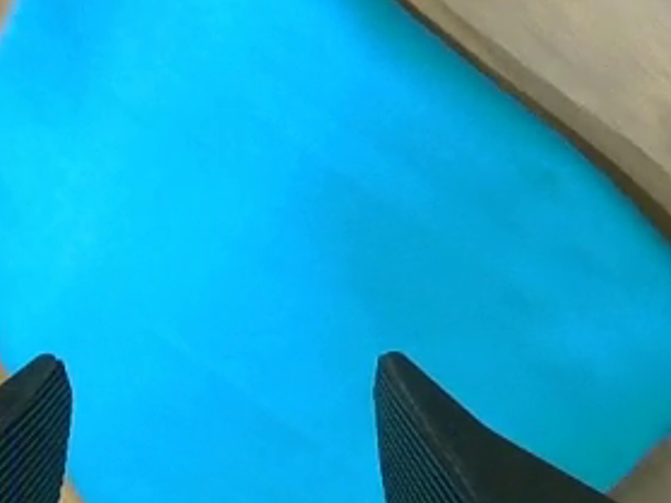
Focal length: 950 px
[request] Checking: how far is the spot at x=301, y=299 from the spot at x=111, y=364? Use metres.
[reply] 0.09 metres.
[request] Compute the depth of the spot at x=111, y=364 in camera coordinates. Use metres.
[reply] 0.31 metres.
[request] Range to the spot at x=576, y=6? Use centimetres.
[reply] 22 centimetres.
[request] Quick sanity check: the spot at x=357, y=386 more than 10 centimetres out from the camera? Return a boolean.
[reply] True
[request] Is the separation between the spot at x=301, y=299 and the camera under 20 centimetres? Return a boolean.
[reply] False
